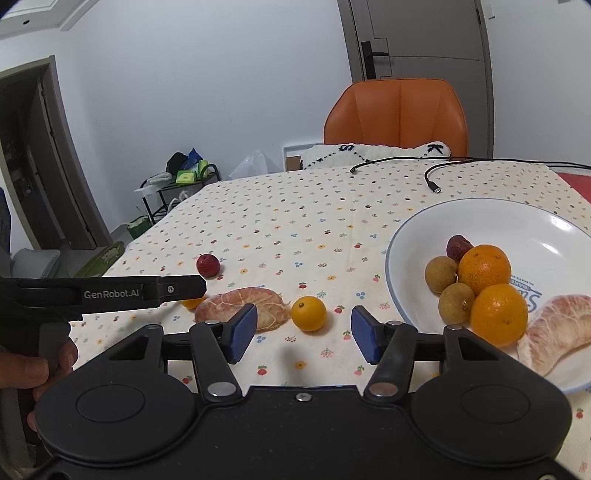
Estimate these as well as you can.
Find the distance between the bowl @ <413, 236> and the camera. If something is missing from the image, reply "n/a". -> Around 0.216 m
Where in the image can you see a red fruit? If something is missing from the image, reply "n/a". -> <208, 264>
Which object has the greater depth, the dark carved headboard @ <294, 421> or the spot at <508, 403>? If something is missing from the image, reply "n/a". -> n/a
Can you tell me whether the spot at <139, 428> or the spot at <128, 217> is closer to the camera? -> The spot at <139, 428>
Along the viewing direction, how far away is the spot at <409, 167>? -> Around 0.448 m
